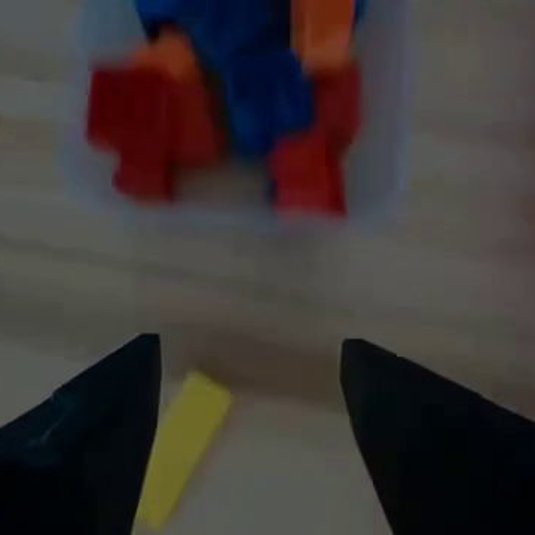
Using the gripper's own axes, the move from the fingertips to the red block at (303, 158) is 1.0 in right, 1.2 in up and 3.8 in forward.
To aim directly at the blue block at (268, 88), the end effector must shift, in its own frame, up.
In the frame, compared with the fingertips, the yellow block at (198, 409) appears lower.
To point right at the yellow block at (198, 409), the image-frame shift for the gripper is down.
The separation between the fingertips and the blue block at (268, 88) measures 5.3 in.
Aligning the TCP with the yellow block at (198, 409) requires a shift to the left.
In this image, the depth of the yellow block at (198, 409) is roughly 9.0 in.
